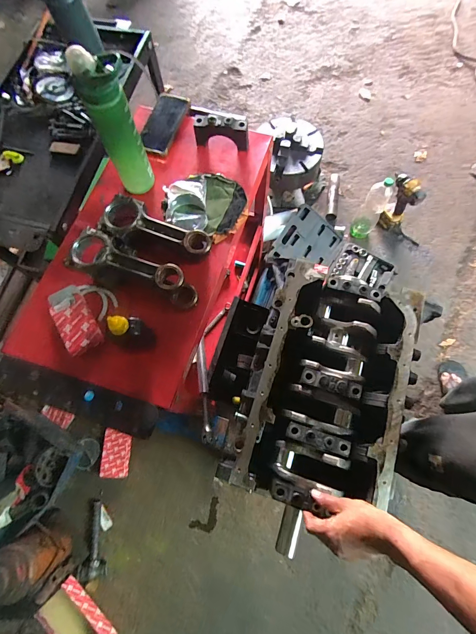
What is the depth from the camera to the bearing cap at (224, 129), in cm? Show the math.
Edge pixels: (193, 128), (248, 135)
True size across the line of sight ~ 12.1 cm
Apparent size = sqrt((248 - 193)**2 + (135 - 128)**2) = 55 px
Focal length ~ 320 px
Distance from the camera = focal length * true size / apparent size = 320 * 12.1 / 55 = 70.4 cm
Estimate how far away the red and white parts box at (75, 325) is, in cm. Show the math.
Edge pixels: (58, 290), (90, 348)
True size across the line of sight ~ 12.1 cm
Apparent size = sqrt((90 - 58)**2 + (348 - 290)**2) = 66 px
Distance from the camera = focal length * true size / apparent size = 320 * 12.1 / 66 = 58.7 cm
